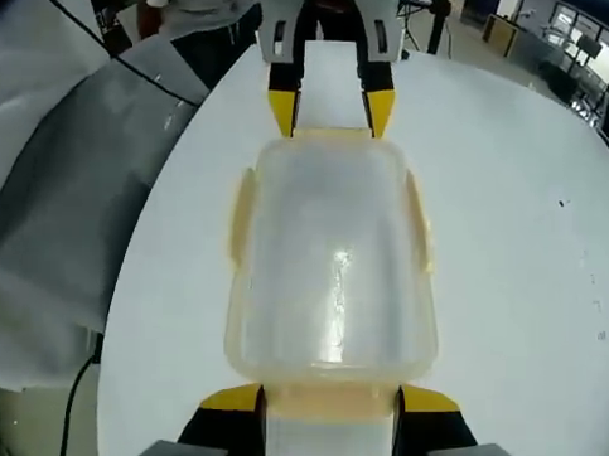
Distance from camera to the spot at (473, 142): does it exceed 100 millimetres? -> yes
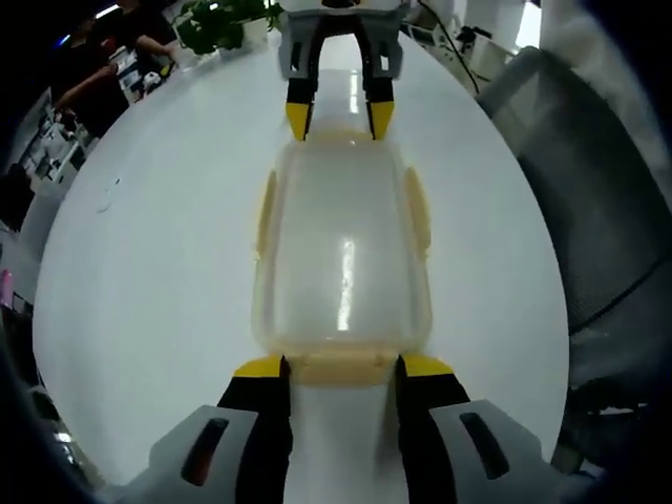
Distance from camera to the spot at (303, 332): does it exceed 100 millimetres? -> yes
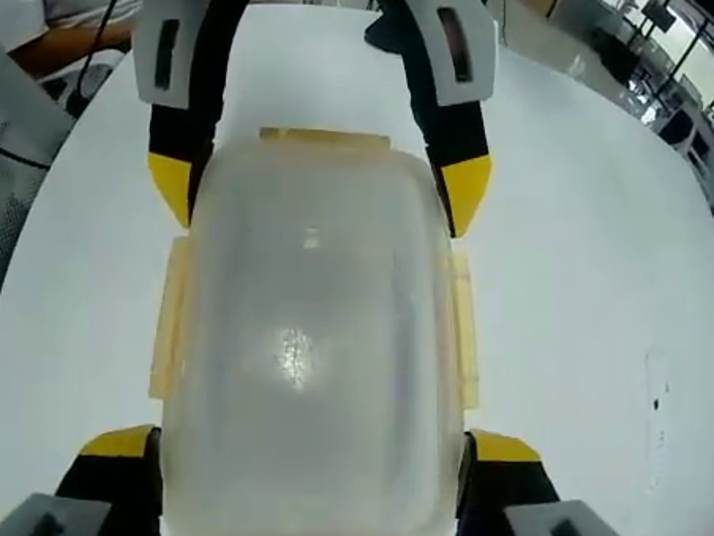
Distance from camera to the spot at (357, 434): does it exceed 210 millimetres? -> no
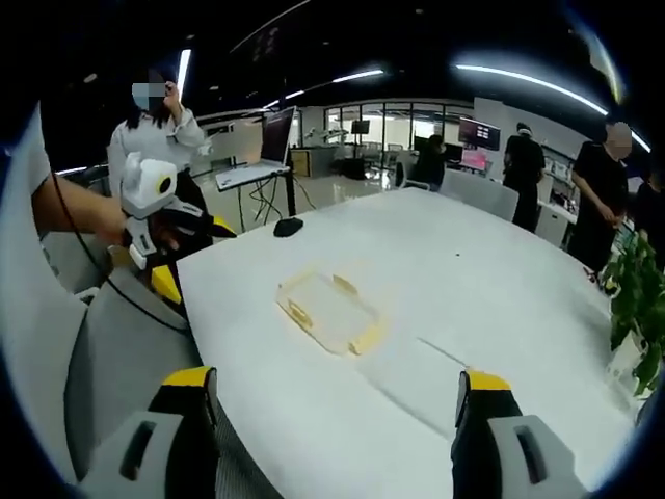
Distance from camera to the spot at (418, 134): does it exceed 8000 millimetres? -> no
